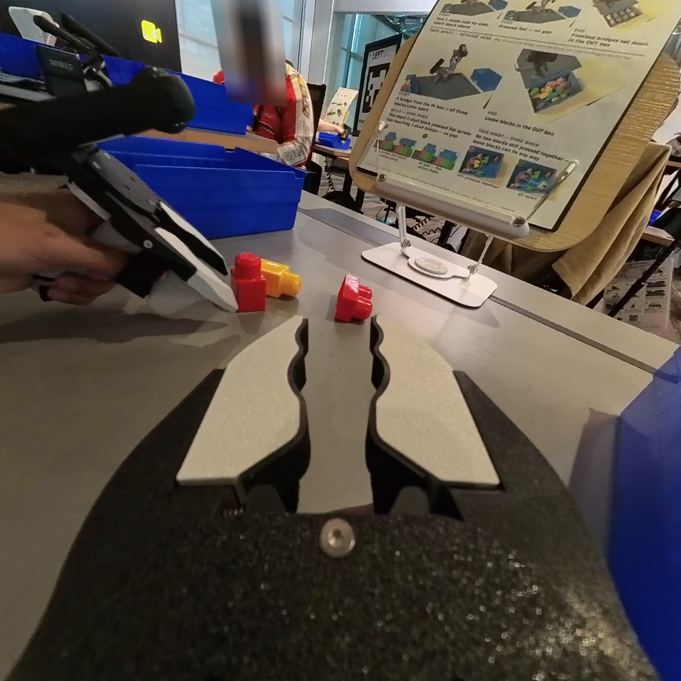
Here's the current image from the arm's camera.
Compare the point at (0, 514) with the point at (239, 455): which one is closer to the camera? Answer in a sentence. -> Weighing the point at (0, 514) against the point at (239, 455) for camera distance, the nearer is the point at (239, 455).
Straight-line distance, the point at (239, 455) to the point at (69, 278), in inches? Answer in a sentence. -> The distance from the point at (239, 455) to the point at (69, 278) is 10.0 inches.
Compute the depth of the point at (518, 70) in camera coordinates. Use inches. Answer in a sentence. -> The estimated depth of the point at (518, 70) from the camera is 14.2 inches.
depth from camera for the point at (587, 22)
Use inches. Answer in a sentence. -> The camera is separated from the point at (587, 22) by 13.5 inches.
